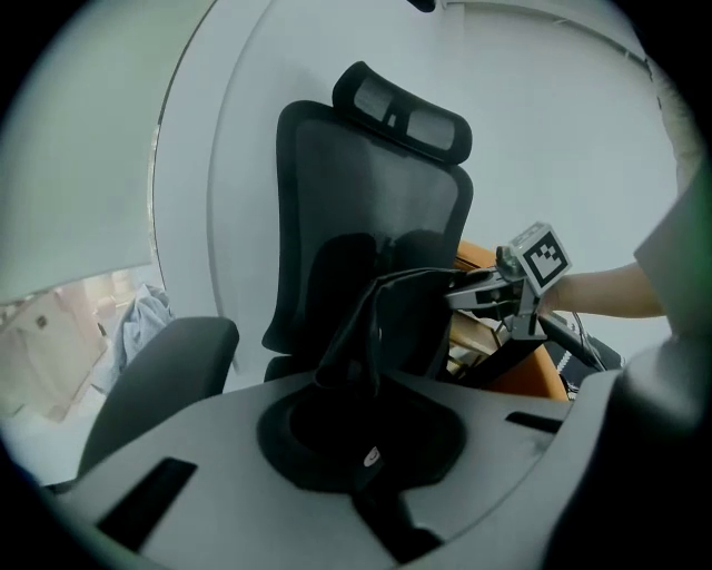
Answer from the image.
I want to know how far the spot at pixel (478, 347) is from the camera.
23.1 in
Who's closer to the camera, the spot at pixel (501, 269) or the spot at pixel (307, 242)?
the spot at pixel (501, 269)
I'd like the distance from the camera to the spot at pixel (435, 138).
13.4 in
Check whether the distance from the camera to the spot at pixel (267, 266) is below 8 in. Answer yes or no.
no
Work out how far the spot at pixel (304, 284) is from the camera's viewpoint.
12.8 in
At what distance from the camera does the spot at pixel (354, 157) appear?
12.3 in
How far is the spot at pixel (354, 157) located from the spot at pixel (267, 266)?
11.9 in
